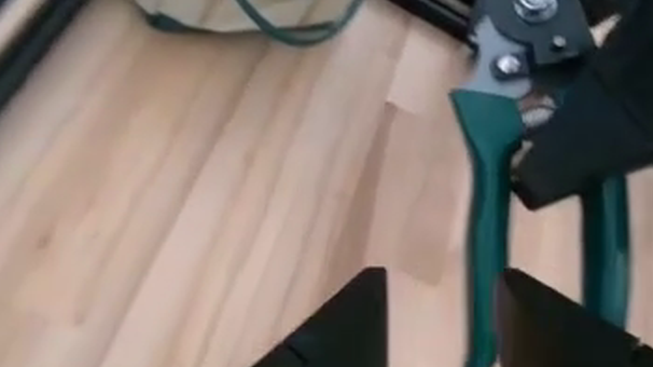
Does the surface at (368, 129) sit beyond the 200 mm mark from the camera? yes
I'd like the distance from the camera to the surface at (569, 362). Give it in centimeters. 6.8 cm
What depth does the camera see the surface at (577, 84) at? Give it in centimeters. 16.6 cm
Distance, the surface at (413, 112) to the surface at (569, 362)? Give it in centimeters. 50.1 cm
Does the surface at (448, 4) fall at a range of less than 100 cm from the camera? yes
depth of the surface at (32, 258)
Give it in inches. 15.7 in
